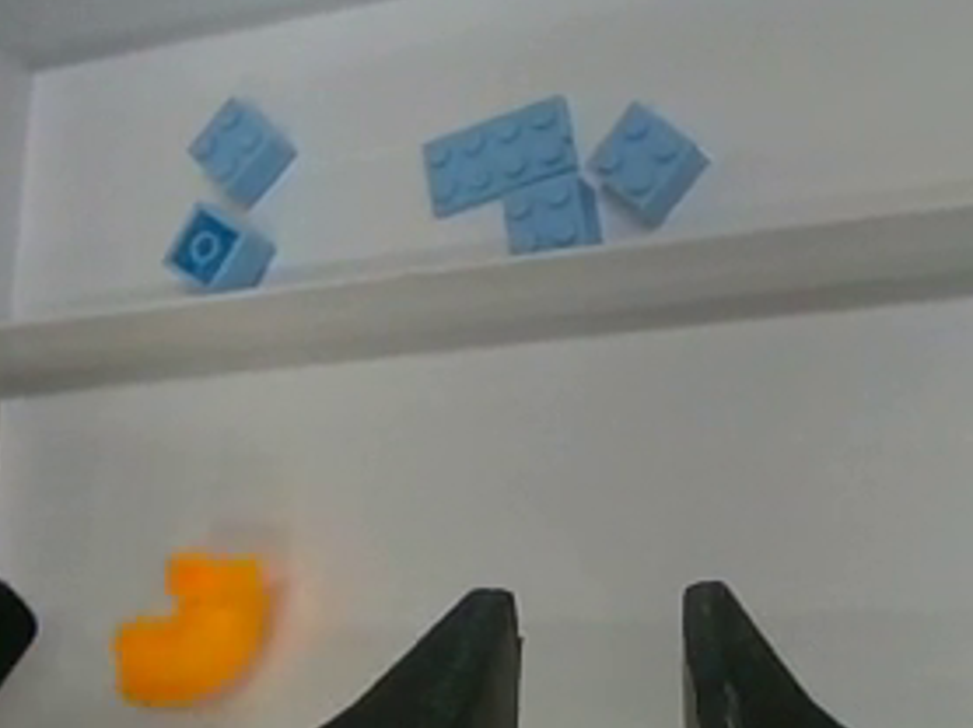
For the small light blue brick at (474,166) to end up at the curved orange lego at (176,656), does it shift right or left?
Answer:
left
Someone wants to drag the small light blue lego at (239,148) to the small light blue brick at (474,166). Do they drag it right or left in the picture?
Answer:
right
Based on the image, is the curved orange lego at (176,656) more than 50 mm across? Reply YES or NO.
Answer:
NO
